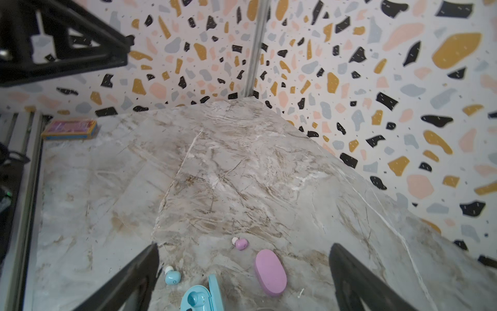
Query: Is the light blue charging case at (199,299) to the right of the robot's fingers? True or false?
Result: False.
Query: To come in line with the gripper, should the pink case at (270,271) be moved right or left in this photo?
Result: left
